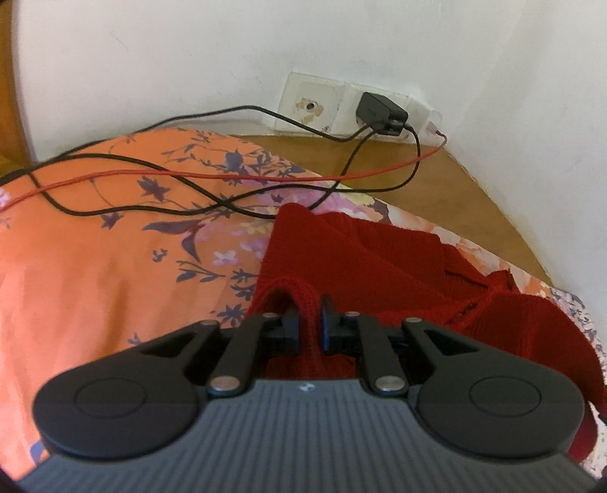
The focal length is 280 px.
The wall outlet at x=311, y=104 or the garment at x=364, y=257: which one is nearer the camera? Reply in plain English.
Pretty sure it's the garment.
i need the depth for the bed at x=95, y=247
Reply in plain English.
18.1 cm or so.
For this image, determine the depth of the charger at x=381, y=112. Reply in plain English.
It's roughly 35.4 cm from the lens.
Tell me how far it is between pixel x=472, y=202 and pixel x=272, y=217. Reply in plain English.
I get 39.2 cm.
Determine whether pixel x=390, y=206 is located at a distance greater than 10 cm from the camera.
yes
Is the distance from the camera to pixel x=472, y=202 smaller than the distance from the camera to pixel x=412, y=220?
no
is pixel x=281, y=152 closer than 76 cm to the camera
yes
